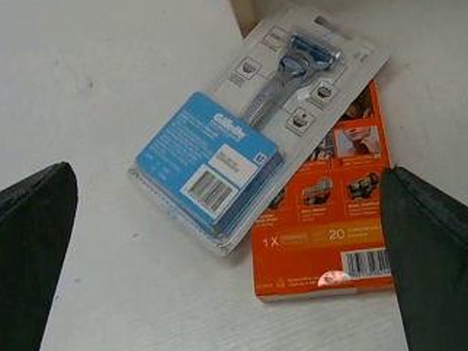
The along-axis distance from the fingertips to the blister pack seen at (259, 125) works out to 17 centimetres.
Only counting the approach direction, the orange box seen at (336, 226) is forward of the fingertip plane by 10 centimetres.
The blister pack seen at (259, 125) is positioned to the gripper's right.
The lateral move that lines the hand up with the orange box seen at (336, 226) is 6 centimetres right.
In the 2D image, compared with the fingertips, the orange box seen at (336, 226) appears lower.
